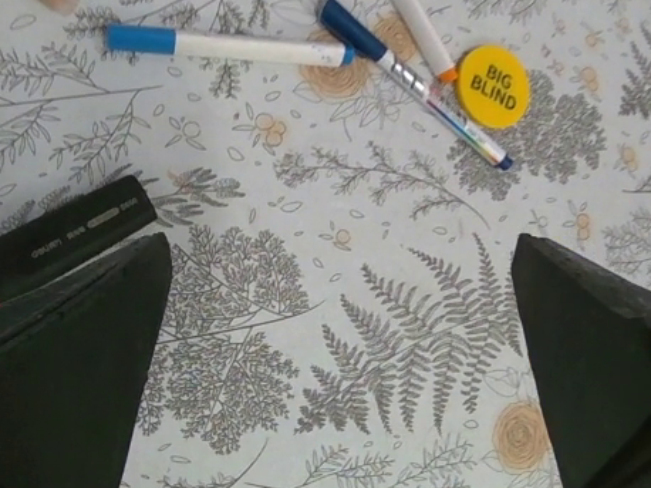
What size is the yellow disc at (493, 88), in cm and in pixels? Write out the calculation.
True size ≈ 4.9 cm
Opposite edges: (493, 46), (493, 127)
Size in the image = 127 - 46 = 81 px
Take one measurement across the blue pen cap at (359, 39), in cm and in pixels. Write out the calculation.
True size ≈ 4.1 cm
Opposite edges: (323, 6), (380, 59)
Size in the image = sqrt((380 - 323)^2 + (59 - 6)^2) = 78 px
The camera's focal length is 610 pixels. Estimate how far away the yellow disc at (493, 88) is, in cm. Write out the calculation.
Distance = focal length * true size / size in the image = 610 * 4.9 / 81 = 36.9 cm
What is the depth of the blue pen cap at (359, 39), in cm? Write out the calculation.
Distance = focal length * true size / size in the image = 610 * 4.1 / 78 = 32.1 cm
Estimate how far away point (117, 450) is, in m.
0.118
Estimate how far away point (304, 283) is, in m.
0.311
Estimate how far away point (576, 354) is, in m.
0.110
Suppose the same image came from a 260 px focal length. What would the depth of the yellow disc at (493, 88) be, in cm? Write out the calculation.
Distance = focal length * true size / size in the image = 260 * 4.9 / 81 = 15.7 cm
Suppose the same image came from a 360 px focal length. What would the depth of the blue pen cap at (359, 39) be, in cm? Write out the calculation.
Distance = focal length * true size / size in the image = 360 * 4.1 / 78 = 18.9 cm
